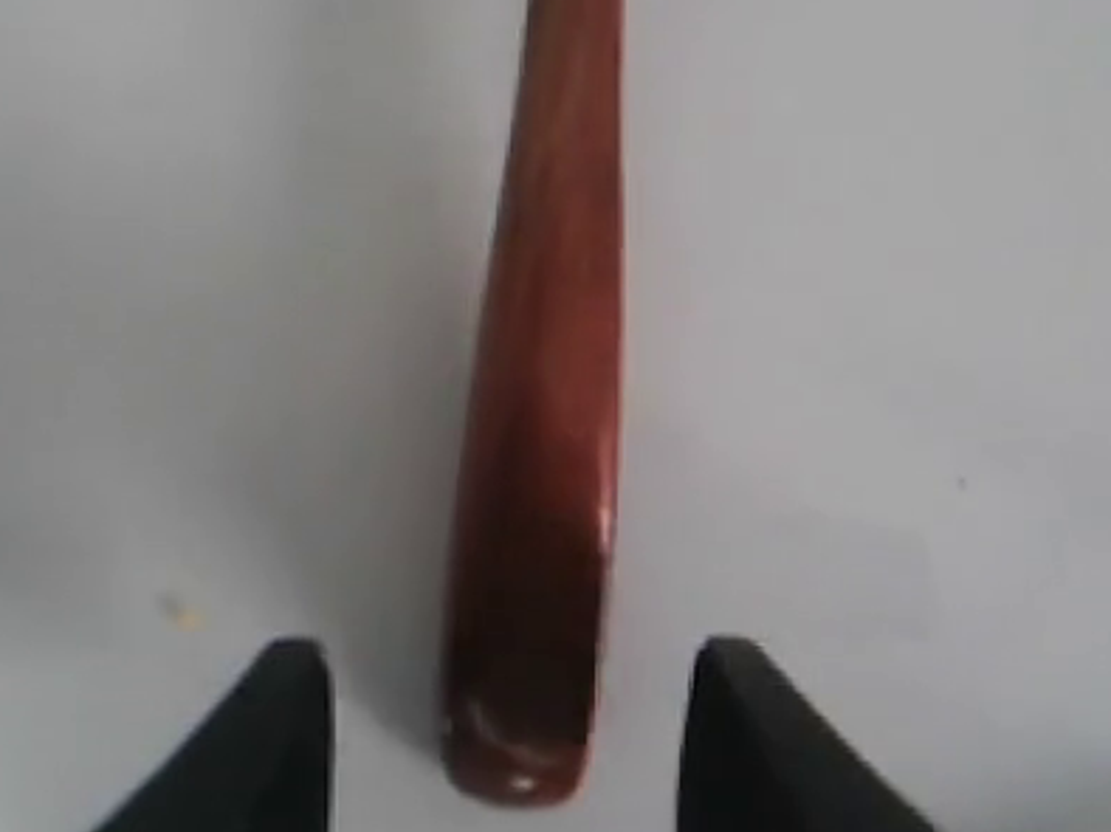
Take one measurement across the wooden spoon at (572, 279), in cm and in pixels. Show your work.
Actual size ≈ 1.2 cm
Endpoints: (489, 271), (624, 284)
Apparent size = √((624 - 489)² + (284 - 271)²) = 136 px
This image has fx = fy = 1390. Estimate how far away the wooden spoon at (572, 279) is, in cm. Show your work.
Distance = focal length × actual size / apparent size = 1390 × 1.2 / 136 = 12.3 cm
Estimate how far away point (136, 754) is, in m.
0.138
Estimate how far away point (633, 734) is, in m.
0.140
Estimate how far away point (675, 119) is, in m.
0.135
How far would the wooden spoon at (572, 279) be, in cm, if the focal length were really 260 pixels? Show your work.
Distance = focal length × actual size / apparent size = 260 × 1.2 / 136 = 2.3 cm
